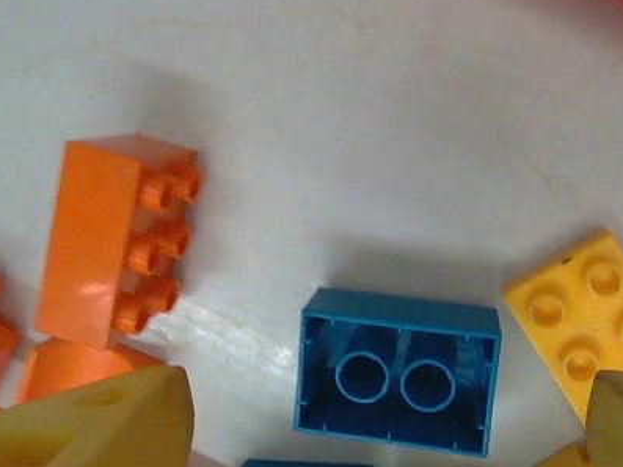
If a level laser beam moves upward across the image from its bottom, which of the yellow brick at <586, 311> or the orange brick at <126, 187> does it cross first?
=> the yellow brick
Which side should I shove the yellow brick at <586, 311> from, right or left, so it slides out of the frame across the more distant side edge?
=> right
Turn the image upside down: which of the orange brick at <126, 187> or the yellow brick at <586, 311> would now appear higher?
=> the yellow brick
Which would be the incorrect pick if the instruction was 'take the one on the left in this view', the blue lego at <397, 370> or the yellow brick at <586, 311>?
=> the yellow brick
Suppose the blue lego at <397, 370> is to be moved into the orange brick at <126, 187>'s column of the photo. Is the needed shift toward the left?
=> yes
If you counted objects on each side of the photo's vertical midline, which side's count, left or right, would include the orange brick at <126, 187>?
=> left
